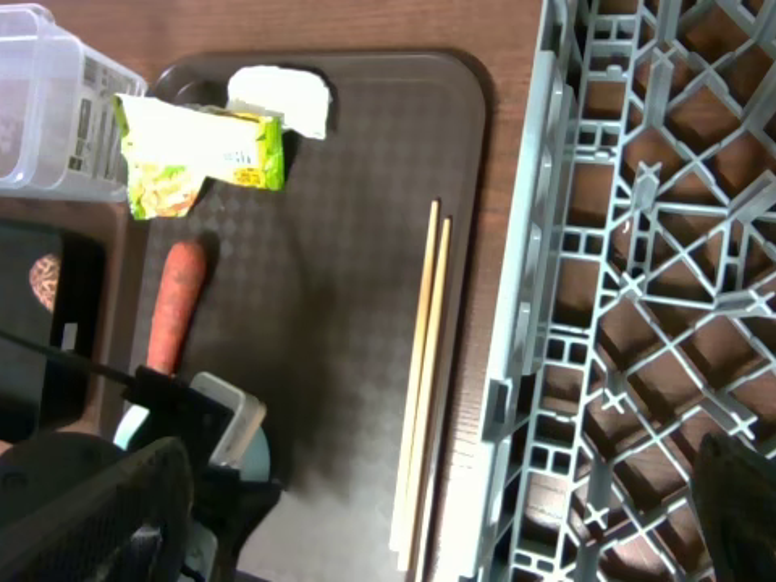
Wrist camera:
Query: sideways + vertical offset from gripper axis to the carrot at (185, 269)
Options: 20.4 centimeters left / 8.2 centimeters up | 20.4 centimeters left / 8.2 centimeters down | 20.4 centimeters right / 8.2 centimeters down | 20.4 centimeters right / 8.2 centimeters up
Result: 20.4 centimeters left / 8.2 centimeters down
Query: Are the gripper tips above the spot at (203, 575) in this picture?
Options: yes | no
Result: yes
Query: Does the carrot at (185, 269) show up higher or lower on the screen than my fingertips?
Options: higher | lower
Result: higher
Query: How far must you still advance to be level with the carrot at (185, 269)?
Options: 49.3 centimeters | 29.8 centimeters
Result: 29.8 centimeters
